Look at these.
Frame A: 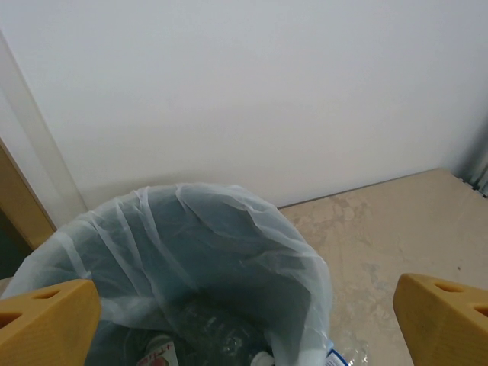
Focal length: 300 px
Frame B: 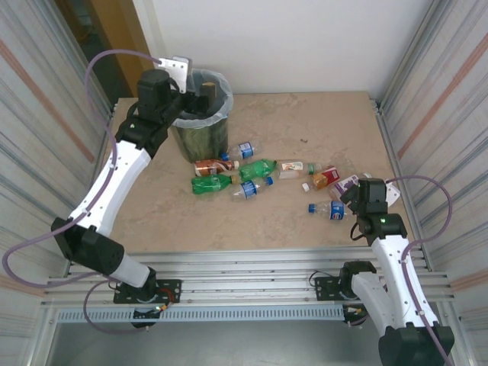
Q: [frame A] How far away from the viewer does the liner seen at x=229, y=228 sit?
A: The depth at the liner seen at x=229, y=228 is 32.5 cm.
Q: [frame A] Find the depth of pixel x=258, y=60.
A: From the lens, pixel x=258, y=60 is about 45.5 cm away.
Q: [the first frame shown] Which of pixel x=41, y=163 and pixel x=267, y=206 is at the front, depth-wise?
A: Weighing pixel x=41, y=163 against pixel x=267, y=206 for camera distance, the nearer is pixel x=267, y=206.
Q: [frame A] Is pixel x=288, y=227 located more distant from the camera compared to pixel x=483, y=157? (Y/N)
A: N.
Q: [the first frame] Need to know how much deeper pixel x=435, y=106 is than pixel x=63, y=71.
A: Along the viewing axis, pixel x=435, y=106 lies beyond pixel x=63, y=71 by 24.6 cm.
